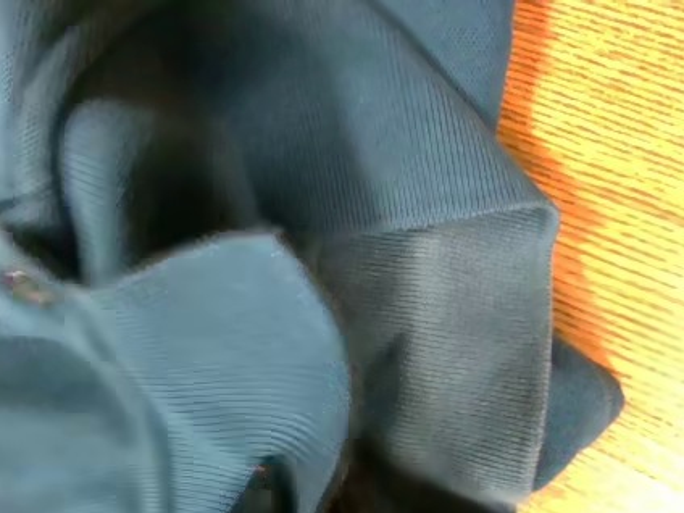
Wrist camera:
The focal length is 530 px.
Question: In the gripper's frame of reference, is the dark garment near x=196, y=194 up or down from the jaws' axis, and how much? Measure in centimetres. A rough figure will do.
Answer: 4 centimetres up

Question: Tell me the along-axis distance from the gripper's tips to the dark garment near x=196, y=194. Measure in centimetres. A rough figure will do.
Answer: 6 centimetres

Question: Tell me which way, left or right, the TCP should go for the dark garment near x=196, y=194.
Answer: left

